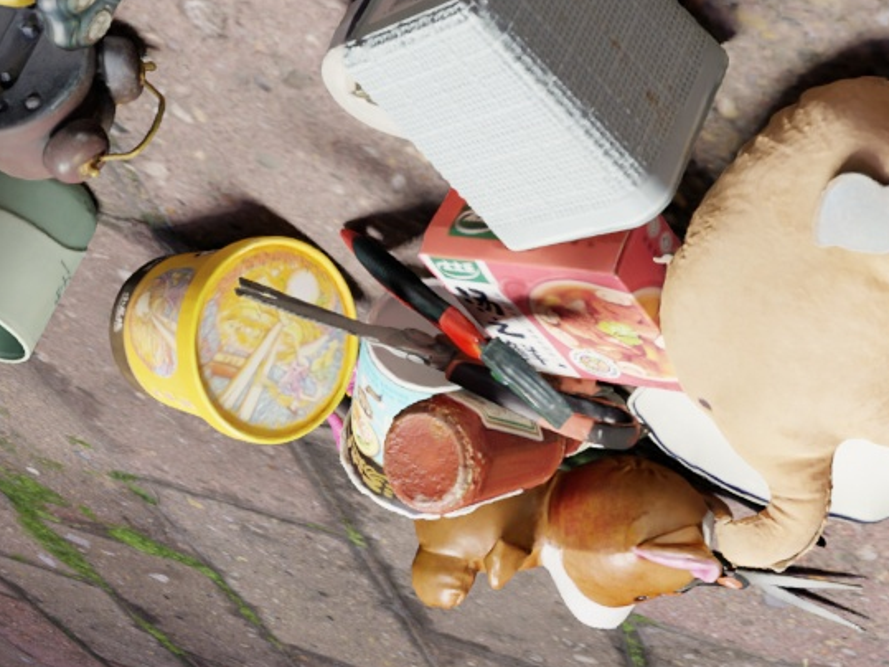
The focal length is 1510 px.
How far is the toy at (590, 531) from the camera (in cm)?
94.9
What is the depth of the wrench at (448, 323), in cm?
73.1
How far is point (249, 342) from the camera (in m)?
0.844
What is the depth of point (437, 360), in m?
0.766
